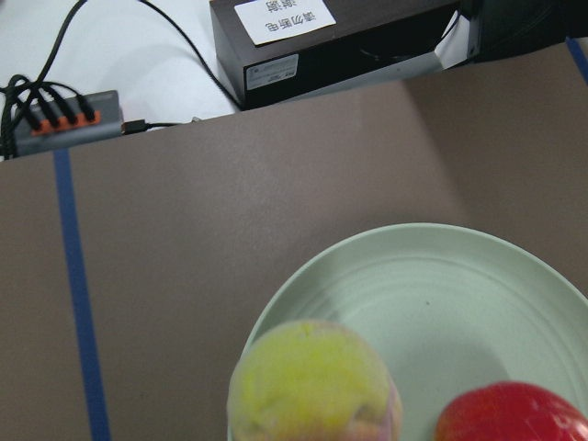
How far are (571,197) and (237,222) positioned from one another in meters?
0.24

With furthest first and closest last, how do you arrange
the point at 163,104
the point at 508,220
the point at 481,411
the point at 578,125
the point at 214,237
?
the point at 163,104 > the point at 578,125 > the point at 508,220 > the point at 214,237 > the point at 481,411

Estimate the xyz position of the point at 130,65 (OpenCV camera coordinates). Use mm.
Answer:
(-161, -152, 419)

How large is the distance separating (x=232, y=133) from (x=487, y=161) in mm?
185

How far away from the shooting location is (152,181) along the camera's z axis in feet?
0.92

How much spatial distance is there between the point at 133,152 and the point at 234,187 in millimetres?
73

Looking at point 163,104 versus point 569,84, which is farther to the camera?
point 163,104

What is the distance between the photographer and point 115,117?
0.37m

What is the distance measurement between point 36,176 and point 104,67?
0.19 m

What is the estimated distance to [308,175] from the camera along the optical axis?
29.2cm

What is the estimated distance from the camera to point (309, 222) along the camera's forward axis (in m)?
0.28

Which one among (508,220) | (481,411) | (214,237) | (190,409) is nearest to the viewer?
(481,411)

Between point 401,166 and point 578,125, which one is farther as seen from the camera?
point 578,125

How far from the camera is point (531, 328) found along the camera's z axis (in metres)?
0.26

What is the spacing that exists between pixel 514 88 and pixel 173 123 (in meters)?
0.29

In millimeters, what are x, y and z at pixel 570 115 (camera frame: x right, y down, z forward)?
(215, -81, 329)

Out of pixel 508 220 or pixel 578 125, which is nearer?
pixel 508 220

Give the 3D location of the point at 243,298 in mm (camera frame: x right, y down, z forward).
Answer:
(-31, 49, 261)

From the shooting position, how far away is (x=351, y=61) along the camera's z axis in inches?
16.31

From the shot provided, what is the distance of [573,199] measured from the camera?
0.30 metres

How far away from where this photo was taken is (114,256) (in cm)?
26.3

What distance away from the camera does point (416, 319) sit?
0.850 feet

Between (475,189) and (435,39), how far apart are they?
0.22 m
